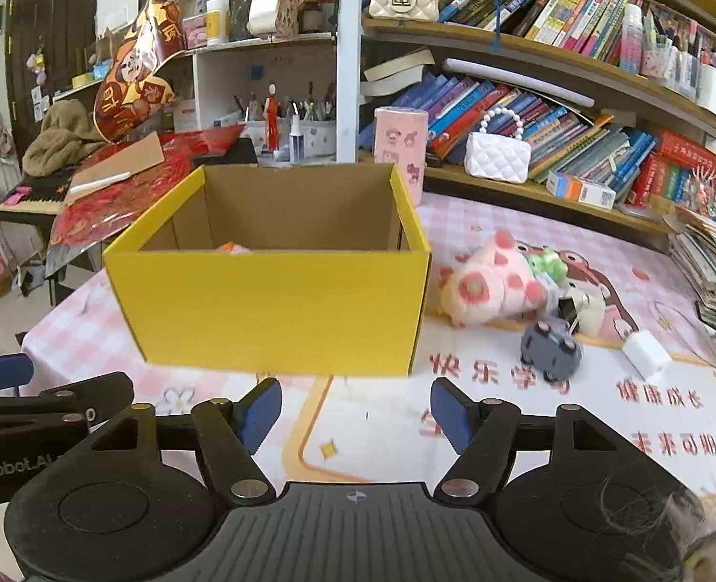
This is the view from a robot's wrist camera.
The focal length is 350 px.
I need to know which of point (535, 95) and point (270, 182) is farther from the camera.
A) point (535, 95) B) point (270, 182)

A

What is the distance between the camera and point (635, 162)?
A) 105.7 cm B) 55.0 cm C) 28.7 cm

B

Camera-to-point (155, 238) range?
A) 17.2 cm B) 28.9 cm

B

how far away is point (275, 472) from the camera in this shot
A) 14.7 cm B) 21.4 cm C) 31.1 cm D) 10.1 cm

B

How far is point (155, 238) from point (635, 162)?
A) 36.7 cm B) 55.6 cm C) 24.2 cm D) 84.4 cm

D

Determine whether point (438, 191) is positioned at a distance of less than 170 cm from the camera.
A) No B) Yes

B

